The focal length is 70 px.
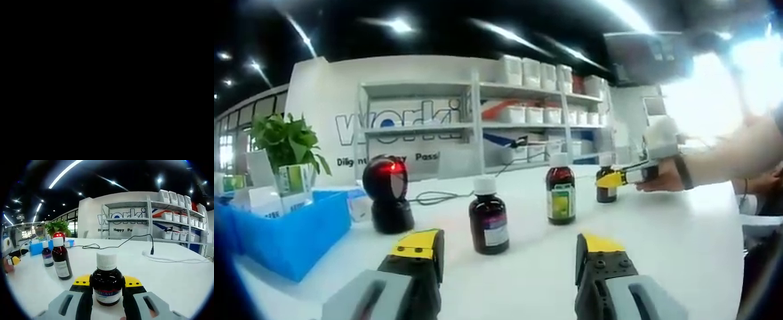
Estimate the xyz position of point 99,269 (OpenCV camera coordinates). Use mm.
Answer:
(-14, 35, 87)

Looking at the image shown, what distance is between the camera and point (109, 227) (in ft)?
8.876

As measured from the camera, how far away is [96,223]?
2.874 meters

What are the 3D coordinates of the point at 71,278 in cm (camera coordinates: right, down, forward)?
(-11.0, 10.5, 16.3)

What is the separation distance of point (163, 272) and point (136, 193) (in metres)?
2.827

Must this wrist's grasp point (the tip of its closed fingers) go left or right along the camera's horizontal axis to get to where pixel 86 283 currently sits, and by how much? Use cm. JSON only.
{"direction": "left", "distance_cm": 4.0}

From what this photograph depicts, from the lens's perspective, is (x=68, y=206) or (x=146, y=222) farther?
(x=68, y=206)

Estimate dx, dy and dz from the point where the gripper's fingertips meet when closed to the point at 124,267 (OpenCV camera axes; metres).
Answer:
(0.042, 0.036, 0.114)

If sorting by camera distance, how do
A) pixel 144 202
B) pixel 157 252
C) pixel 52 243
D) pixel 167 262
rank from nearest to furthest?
pixel 167 262, pixel 157 252, pixel 52 243, pixel 144 202

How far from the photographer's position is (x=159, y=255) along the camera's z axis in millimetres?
318

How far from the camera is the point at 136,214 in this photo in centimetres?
226.4

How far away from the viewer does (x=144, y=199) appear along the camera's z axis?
1.980 metres

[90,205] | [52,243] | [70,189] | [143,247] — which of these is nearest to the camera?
[52,243]

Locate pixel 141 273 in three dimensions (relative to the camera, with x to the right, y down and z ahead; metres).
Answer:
(0.098, 0.099, 0.190)

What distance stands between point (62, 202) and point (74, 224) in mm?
1624

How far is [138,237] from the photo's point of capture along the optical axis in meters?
1.612

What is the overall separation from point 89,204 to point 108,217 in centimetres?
121.4

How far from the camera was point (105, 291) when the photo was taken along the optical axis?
78 mm

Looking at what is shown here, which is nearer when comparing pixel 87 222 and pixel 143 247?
pixel 143 247

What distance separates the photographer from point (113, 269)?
0.087m

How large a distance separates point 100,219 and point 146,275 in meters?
2.852

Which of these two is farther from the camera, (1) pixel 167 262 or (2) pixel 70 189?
(2) pixel 70 189

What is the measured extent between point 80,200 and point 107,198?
1624 millimetres

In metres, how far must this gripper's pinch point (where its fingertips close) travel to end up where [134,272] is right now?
0.111

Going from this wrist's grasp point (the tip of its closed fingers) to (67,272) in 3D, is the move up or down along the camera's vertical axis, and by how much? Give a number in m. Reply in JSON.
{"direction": "down", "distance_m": 0.025}

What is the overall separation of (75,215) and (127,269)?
468.7 centimetres

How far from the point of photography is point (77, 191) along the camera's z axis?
232.7 centimetres
